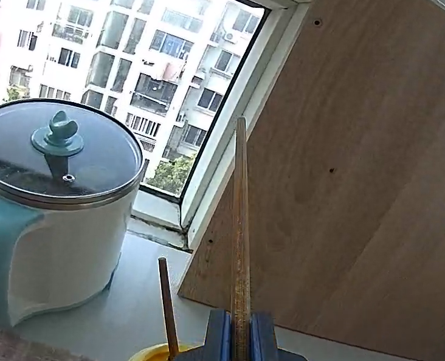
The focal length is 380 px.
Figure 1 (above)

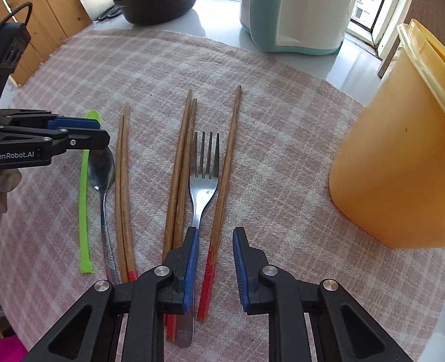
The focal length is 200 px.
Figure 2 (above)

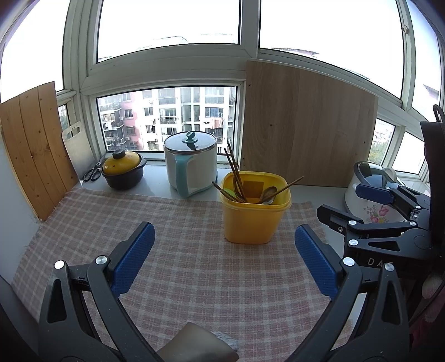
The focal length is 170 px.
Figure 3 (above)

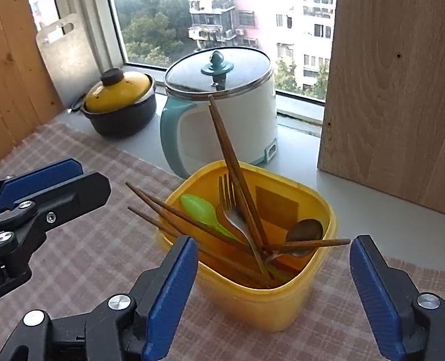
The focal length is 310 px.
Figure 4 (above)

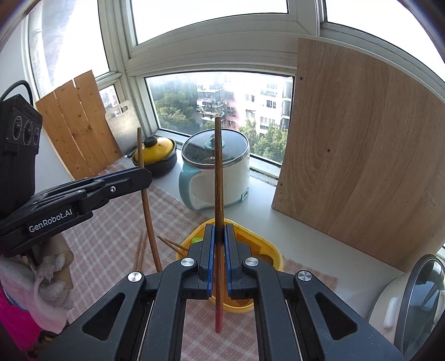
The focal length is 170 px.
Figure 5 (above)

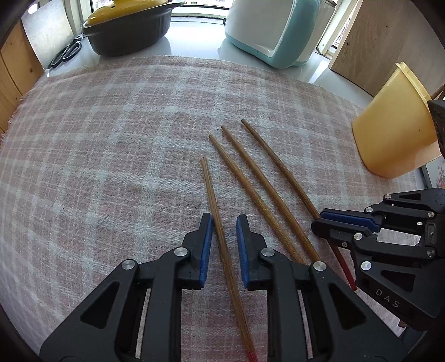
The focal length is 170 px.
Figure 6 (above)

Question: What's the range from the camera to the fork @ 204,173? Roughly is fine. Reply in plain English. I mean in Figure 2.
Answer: Depth: 16 cm.

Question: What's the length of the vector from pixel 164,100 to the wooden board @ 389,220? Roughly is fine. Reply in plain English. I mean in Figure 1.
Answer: I get 30 cm.

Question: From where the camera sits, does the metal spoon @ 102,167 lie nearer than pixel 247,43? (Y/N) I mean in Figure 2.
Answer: Y.

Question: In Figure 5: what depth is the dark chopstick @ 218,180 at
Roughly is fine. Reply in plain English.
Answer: I'd say 13 cm.

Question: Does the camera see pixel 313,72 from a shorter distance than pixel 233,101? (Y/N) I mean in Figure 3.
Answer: Y.

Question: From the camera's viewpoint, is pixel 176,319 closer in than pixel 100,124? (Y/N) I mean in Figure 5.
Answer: Y.

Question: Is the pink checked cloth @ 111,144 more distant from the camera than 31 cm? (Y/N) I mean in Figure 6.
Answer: N.

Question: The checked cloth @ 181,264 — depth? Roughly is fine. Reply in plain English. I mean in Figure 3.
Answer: Estimated at 33 cm.

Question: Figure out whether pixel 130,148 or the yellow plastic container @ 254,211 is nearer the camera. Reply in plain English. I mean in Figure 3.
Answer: Looks like the yellow plastic container @ 254,211.

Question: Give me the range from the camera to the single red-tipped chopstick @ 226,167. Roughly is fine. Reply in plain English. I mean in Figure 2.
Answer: It's about 16 cm away.

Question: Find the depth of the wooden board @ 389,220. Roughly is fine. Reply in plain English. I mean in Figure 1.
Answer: Roughly 38 cm.

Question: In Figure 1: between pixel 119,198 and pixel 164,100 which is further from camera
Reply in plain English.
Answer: The more distant is pixel 164,100.

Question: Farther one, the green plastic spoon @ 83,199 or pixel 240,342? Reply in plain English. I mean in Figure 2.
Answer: The farther one is the green plastic spoon @ 83,199.

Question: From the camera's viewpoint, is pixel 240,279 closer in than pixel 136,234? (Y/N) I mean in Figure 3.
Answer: N.

